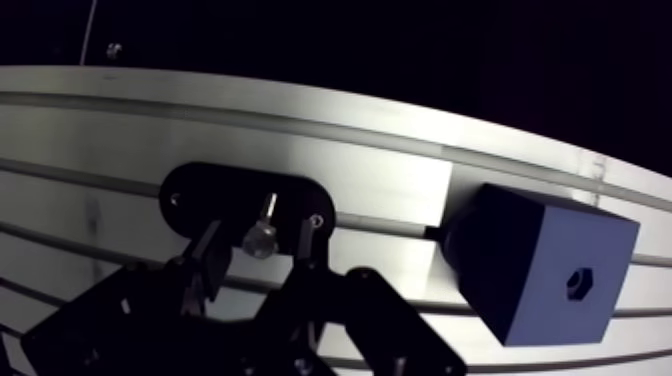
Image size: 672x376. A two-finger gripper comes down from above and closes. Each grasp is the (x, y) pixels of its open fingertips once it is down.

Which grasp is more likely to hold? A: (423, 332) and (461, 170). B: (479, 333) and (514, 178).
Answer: B

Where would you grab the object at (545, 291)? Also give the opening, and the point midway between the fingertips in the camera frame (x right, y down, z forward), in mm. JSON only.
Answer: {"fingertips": [[480, 332], [534, 183]], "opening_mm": 90, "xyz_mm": [97, 35, 193]}

